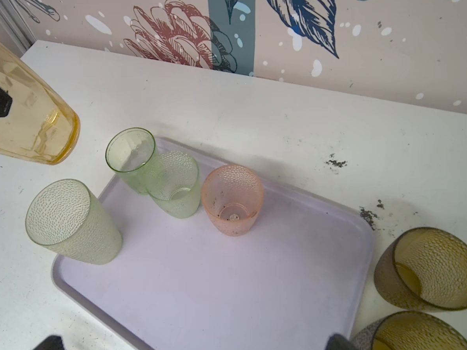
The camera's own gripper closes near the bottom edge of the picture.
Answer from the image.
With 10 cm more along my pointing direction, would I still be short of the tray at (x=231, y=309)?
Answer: Yep.
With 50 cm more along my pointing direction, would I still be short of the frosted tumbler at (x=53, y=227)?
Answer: Nope.
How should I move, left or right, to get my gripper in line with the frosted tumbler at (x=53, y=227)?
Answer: From what I can see, left.
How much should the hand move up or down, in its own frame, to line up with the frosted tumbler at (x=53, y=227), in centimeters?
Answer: The TCP, moving up or down in the end effector's frame to center on the frosted tumbler at (x=53, y=227), needs to go 10.0 cm down.
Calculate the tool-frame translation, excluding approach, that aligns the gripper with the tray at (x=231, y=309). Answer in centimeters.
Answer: To line the gripper up with the tray at (x=231, y=309) in its own frame, it should move 4.8 cm right and 17.9 cm down.
